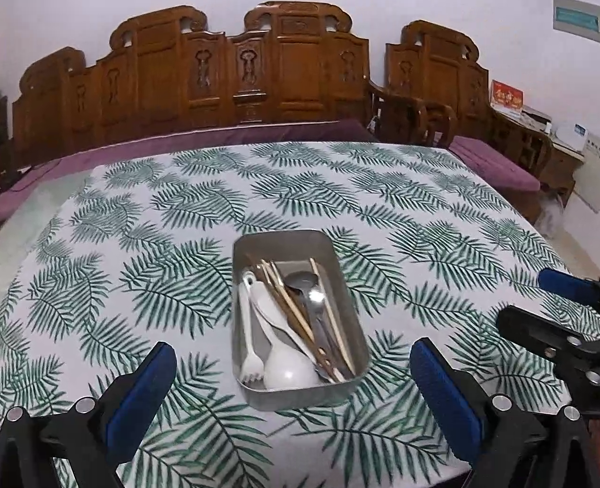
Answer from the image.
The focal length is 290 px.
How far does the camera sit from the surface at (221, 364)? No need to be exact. 0.28 m
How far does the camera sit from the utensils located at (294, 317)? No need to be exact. 0.32 m
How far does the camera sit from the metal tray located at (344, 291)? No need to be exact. 0.31 m
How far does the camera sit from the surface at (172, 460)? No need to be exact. 0.19 m
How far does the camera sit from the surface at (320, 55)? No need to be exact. 1.22 m
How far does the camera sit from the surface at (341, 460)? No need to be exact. 0.21 m
